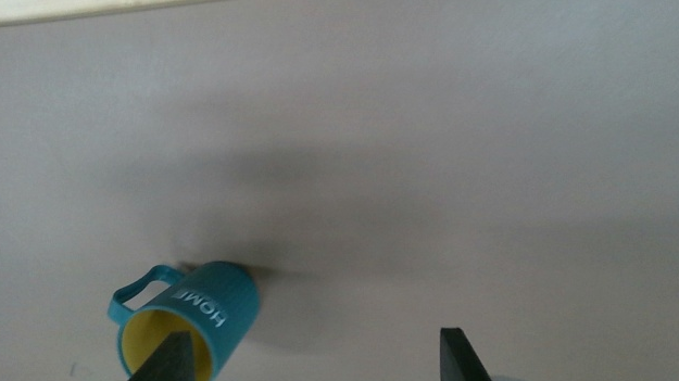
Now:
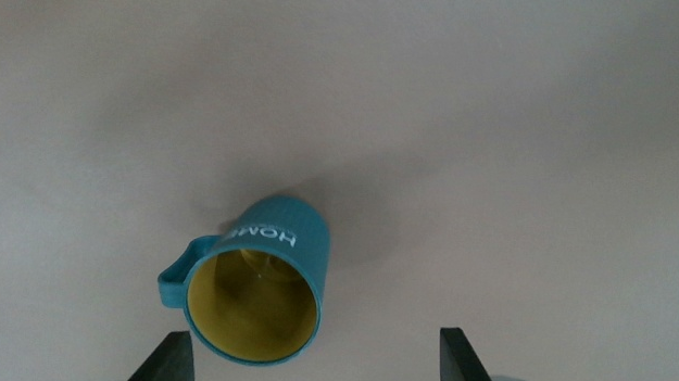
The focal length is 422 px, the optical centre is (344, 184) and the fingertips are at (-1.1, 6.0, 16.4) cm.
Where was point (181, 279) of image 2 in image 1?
[130, 300]
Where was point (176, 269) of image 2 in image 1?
[132, 288]
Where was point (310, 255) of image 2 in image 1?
[225, 339]
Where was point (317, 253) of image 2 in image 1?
[233, 338]
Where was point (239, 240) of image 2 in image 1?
[179, 305]
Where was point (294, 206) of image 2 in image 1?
[242, 284]
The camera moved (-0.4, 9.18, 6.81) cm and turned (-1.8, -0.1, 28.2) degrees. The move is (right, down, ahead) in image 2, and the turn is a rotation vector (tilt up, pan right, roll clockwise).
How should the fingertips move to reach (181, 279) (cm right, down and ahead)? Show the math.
Same point in image 1: (130, 300)
Lens distortion: small
Corrected for the turn = (130, 300) rotated by (1.8, 0.1, -28.2) degrees = (209, 372)
Disparity in y = 372 − 279 = 93 px
Pixels from centre = 372 − 184 = 188 px
Depth = (focal length × move down − pixels from centre × move ahead) ÷ disparity = (422 × 9.18 − 188 × 6.81) ÷ 93 = (3873.96 − 1280.28) ÷ 93 = 2593.68 ÷ 93 = 27.9 cm
Right of the camera = (x − centre x) × depth ÷ focal length = (181 − 344) × 27.9 ÷ 422 = -10.8 cm
Down from the camera = (y − centre y) × depth ÷ focal length = (279 − 184) × 27.9 ÷ 422 = 6.3 cm
From the fingertips = (right, down, depth) − fingertips = (-10.8, 6.3, 27.9) − (-1.1, 6.0, 16.4) = (-9.7, 0.3, 11.5) cm
Would the fingertips close on that exact spot? no
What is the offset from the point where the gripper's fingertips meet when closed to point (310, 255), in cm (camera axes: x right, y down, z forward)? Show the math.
Same point in image 1: (225, 339)
Lens distortion: small
Corrected for the turn = (225, 339) rotated by (1.8, 0.1, -28.2) degrees = (310, 362)
Disparity in y = 362 − 255 = 107 px
Pixels from centre = 362 − 184 = 178 px
Depth = (focal length × move down − pixels from centre × move ahead) ÷ disparity = (422 × 9.18 − 178 × 6.81) ÷ 107 = (3873.96 − 1212.18) ÷ 107 = 2661.78 ÷ 107 = 24.9 cm
Right of the camera = (x − centre x) × depth ÷ focal length = (310 − 344) × 24.9 ÷ 422 = -2.0 cm
Down from the camera = (y − centre y) × depth ÷ focal length = (255 − 184) × 24.9 ÷ 422 = 4.2 cm
From the fingertips = (right, down, depth) − fingertips = (-2.0, 4.2, 24.9) − (-1.1, 6.0, 16.4) = (-0.9, -1.8, 8.5) cm
Would the fingertips close on that exact spot? no
